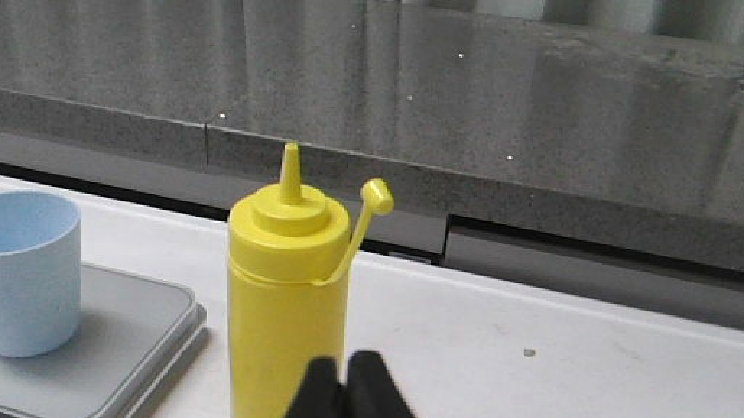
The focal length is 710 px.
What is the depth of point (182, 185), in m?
0.676
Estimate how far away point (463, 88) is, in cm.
77.4
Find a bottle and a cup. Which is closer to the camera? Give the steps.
Bottle: pixel (295, 245), depth ≈ 33.1 cm
Cup: pixel (28, 295), depth ≈ 40.4 cm
Depths: 33.1 < 40.4
Closer: bottle
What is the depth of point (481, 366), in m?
0.514
